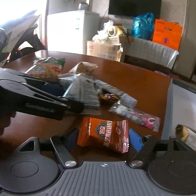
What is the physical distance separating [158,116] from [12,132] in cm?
30.0

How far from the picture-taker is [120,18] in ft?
5.454

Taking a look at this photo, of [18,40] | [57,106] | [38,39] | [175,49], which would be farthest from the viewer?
[175,49]

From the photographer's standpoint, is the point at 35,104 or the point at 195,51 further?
the point at 195,51

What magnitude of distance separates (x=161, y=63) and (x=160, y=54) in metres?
0.144

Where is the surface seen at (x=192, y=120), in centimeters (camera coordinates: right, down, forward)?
(23.0, 5.1, 19.9)

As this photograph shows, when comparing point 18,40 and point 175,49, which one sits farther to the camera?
point 175,49

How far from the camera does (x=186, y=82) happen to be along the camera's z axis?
160.2cm

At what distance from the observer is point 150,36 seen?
1390 millimetres

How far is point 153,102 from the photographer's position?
256 mm

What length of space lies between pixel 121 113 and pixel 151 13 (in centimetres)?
184.4

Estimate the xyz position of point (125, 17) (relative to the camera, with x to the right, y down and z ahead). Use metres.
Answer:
(0.470, -1.454, 1.615)

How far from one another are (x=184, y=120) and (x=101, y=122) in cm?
20.3

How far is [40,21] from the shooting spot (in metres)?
1.593

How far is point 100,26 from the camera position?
1.886 m

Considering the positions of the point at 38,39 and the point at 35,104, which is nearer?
the point at 35,104

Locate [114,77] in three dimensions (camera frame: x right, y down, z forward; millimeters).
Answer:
(54, -67, 353)

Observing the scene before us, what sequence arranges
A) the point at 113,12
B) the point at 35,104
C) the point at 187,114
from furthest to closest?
the point at 113,12 > the point at 187,114 > the point at 35,104

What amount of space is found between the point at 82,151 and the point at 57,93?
0.392 ft

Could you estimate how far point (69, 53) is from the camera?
0.559 metres

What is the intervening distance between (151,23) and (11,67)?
1724mm

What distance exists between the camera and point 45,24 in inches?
64.67

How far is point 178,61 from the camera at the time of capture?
5.145ft
